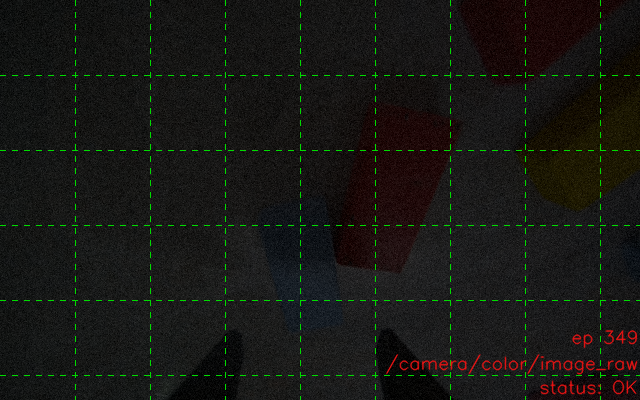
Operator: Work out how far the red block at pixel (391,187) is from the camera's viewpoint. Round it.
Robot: Roughly 8 cm from the viewpoint.
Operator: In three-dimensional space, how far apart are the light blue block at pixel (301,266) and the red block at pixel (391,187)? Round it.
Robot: Roughly 5 cm.
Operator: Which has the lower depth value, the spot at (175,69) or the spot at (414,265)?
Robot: The closer one is the spot at (175,69).
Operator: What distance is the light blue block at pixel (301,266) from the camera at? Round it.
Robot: It's 9 cm away.
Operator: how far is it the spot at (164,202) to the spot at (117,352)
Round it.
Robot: Just about 11 cm.
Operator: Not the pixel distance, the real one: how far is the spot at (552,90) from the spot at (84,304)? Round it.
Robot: Roughly 23 cm in a straight line.
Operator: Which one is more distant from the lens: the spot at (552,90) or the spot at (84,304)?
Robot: The spot at (84,304) is farther.
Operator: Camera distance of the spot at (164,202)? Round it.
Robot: The spot at (164,202) sits about 10 cm away.
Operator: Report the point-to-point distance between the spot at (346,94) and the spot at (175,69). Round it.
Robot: Best guess: 6 cm.
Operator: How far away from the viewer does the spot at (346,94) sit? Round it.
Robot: 8 cm or so.
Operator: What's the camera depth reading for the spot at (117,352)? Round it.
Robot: Around 13 cm.
